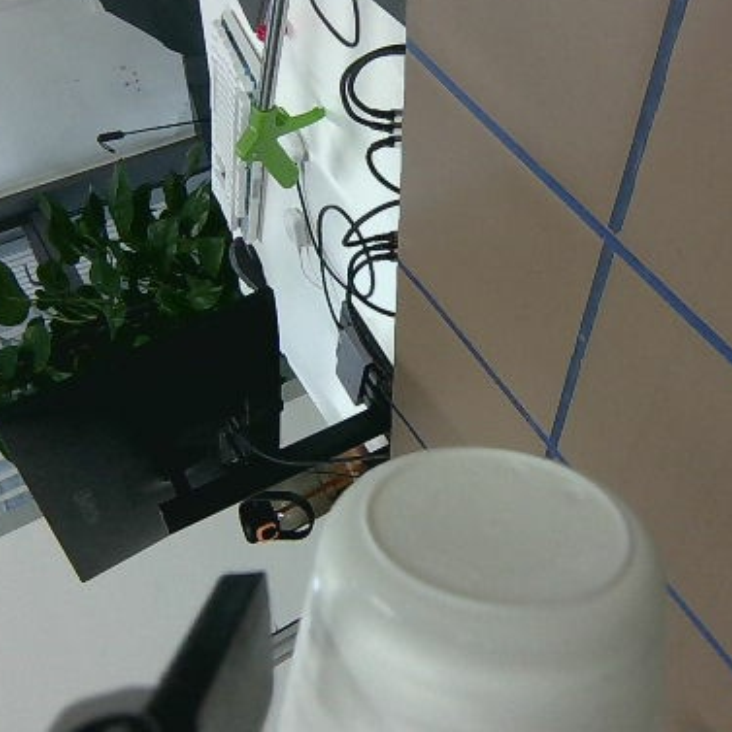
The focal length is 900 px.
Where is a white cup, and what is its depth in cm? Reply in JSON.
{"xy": [488, 595], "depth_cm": 13.6}
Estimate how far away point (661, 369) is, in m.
0.565
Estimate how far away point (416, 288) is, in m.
0.848
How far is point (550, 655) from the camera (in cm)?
13.3
